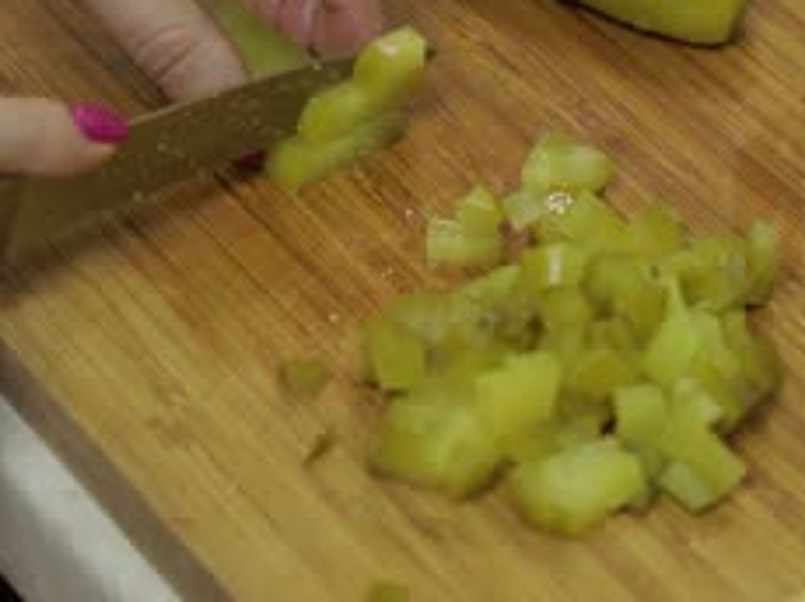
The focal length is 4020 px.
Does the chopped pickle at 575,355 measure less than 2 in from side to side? nope
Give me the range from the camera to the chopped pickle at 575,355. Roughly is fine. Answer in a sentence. The estimated depth of the chopped pickle at 575,355 from the camera is 46 in.
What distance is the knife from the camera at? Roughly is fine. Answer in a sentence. Seen from the camera, the knife lies at a depth of 48 in.
